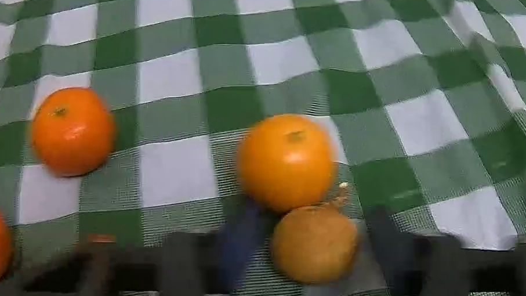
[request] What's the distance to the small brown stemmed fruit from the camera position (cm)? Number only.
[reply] 13.9
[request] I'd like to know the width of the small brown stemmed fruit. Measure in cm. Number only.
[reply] 3.1
